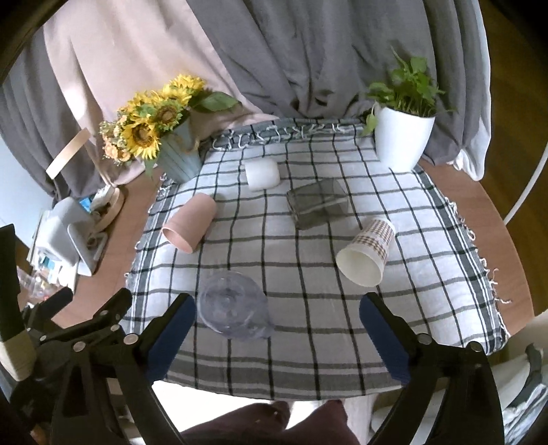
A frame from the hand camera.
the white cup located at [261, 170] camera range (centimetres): 39.4
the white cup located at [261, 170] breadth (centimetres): 6.4
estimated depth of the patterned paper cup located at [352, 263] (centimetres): 29.1
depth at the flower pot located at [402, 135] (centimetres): 33.0
